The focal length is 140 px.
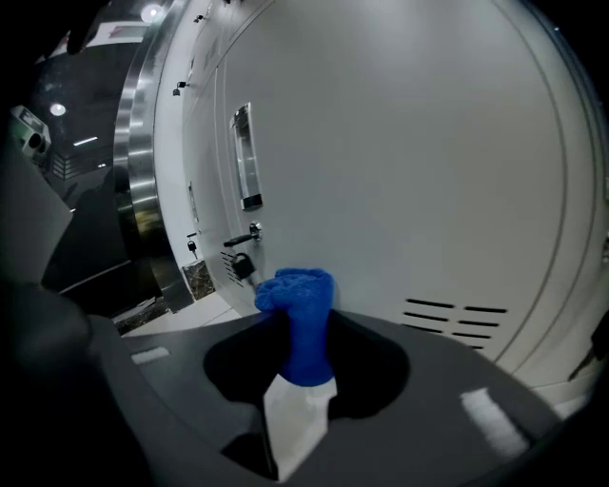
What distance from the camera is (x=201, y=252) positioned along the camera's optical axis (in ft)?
1.26

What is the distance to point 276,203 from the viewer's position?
121 mm

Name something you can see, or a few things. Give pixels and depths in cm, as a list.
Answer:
- handle (245, 157): 13.0 cm
- cloth (303, 318): 8.9 cm
- padlock (243, 264): 14.3 cm
- pale door (410, 163): 5.7 cm

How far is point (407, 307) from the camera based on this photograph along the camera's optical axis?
7.8 cm

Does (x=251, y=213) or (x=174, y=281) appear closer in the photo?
(x=251, y=213)

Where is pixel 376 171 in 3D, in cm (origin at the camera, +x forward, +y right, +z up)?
(6.9, 3.8, 3.8)

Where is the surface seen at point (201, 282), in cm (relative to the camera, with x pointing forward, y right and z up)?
(39.1, -33.4, -13.2)

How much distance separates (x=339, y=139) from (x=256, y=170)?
84mm

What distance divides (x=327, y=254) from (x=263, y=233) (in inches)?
2.98

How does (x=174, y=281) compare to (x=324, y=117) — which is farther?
(x=174, y=281)

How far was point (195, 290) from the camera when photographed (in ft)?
1.23

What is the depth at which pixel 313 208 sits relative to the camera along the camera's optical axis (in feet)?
0.33

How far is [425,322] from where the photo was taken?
7.1cm

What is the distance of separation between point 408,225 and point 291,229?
8.5 centimetres

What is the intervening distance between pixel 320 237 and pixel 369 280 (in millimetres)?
46

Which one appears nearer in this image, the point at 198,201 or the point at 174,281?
the point at 198,201

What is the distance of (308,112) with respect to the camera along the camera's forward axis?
0.08 metres

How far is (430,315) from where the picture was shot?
69 mm
